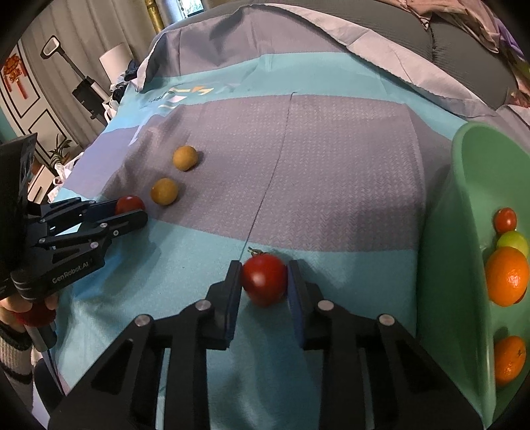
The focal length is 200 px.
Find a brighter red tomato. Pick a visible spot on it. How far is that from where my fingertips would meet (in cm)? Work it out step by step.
Where the fingertips would meet: at (267, 272), depth: about 12.9 cm
Brighter red tomato: at (264, 281), depth: about 10.6 cm
Ahead = object depth - fingertip depth = 10.6 - 12.9 = -2.3 cm
Right of the fingertips: about -0.2 cm
Down from the fingertips: about -0.1 cm
Straight-line distance = sqrt(ahead^2 + right^2 + down^2) = sqrt((-2.3)^2 + (-0.2)^2 + (-0.1)^2) = 2.3 cm
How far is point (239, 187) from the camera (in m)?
0.17
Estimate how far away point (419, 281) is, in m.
0.08
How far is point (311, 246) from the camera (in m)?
0.12
